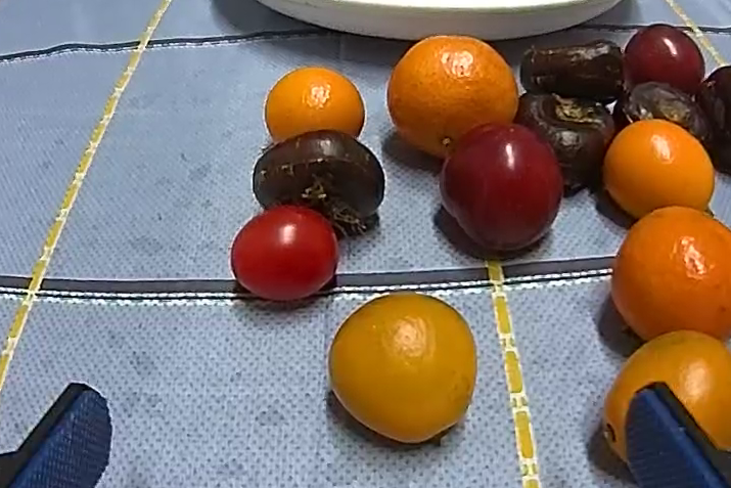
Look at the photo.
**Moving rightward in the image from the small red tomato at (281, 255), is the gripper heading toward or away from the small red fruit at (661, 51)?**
toward

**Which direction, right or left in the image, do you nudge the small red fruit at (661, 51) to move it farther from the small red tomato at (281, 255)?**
right

